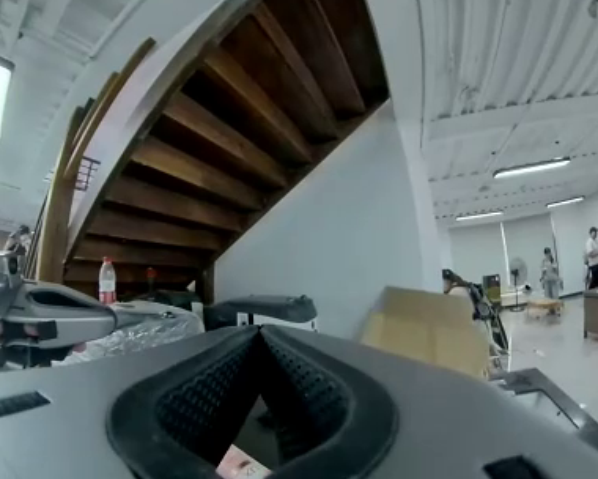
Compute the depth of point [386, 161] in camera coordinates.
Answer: 1646 mm
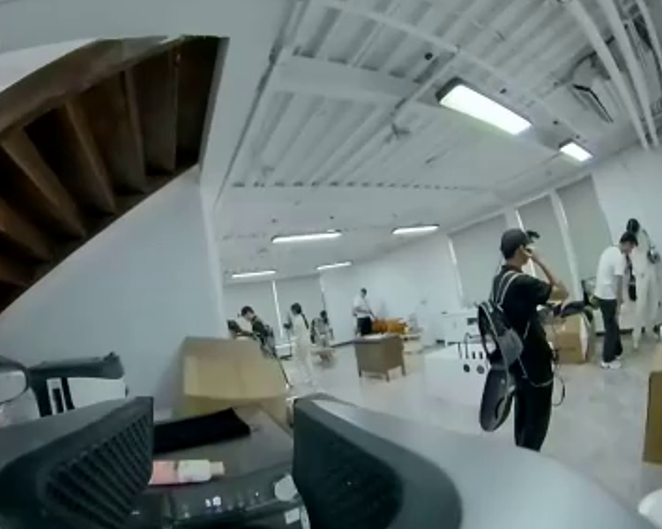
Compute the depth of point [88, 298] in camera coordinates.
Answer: 1405 mm
